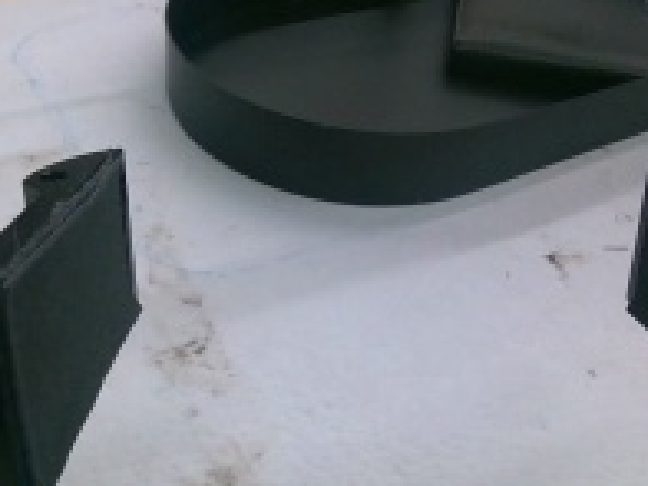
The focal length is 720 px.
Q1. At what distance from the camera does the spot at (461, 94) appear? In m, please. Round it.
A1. 0.30 m.

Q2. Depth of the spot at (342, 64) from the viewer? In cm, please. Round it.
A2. 31 cm.

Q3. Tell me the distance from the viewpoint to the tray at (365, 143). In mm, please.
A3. 226 mm.

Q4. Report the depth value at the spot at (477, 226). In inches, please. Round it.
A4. 10 in.

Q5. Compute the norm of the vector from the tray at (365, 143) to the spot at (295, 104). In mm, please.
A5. 68 mm.

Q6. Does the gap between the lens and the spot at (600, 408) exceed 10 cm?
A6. Yes.

